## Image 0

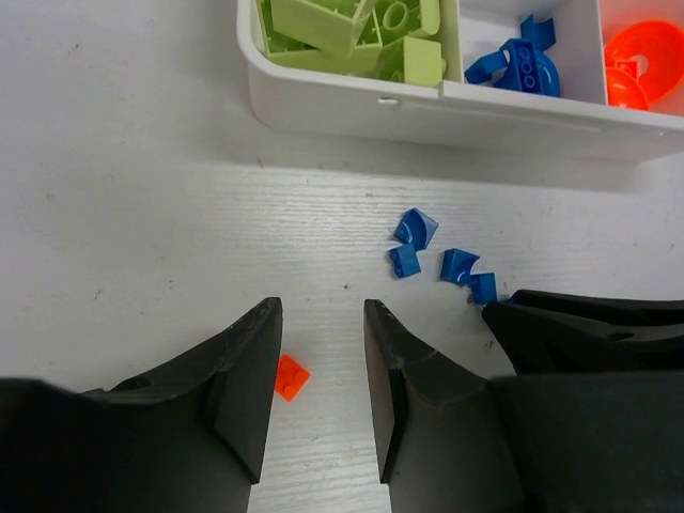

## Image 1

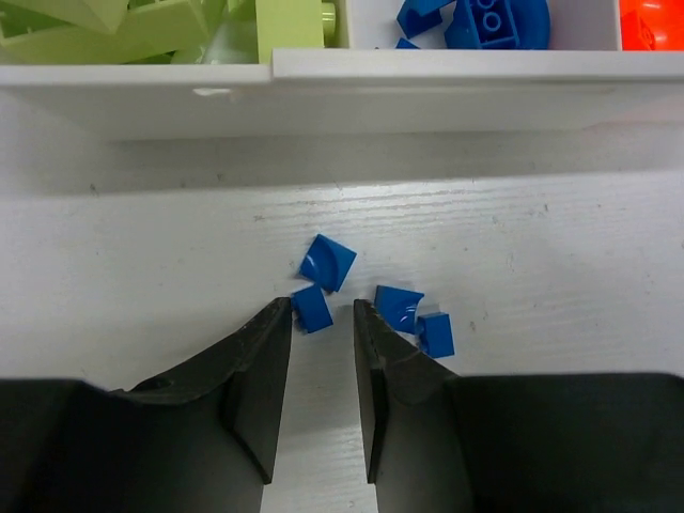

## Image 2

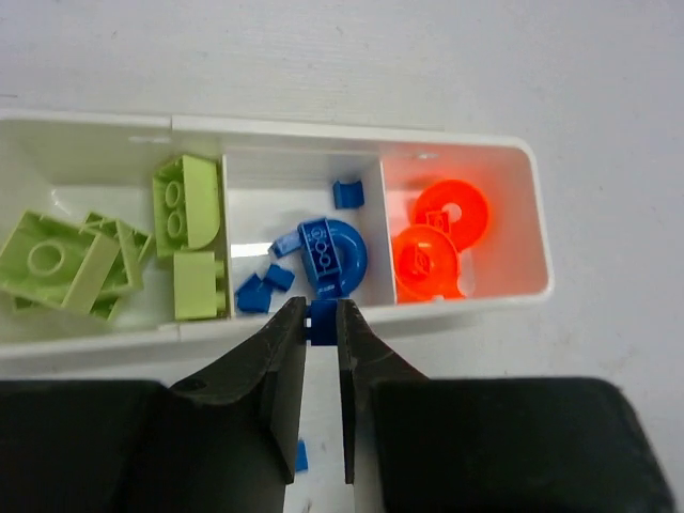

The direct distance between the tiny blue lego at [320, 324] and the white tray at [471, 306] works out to 101 millimetres.
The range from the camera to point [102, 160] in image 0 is 180 millimetres.
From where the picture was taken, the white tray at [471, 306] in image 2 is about 216 millimetres away.
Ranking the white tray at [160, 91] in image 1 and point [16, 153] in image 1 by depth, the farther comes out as point [16, 153] in image 1.
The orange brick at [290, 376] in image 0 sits 193 millimetres from the camera.
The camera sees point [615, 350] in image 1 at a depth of 175 millimetres.
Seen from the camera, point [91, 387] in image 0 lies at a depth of 171 millimetres.
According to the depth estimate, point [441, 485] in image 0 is 59 millimetres from the camera.
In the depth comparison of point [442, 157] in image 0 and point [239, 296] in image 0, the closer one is point [239, 296] in image 0.
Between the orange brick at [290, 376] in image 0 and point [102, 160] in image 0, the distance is 127 millimetres.
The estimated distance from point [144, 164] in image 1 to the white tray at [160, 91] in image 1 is 58 millimetres.
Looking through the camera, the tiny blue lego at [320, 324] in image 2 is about 147 millimetres away.
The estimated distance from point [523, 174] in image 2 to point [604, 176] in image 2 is 152 millimetres.
